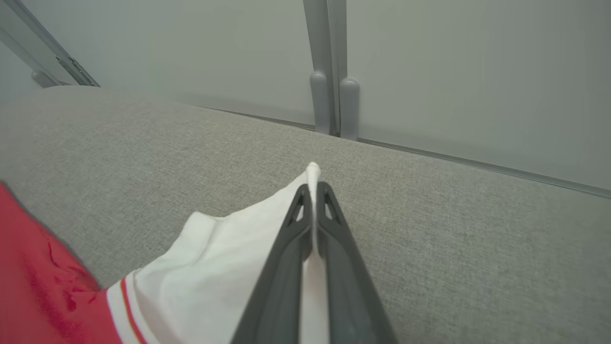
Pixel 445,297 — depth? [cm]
13.9 centimetres
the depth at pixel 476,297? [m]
0.137 metres
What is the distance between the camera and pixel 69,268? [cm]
16.4 centimetres
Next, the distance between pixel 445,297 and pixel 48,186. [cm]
35.0 centimetres
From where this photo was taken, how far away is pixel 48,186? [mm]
220 millimetres
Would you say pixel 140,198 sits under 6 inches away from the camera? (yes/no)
no
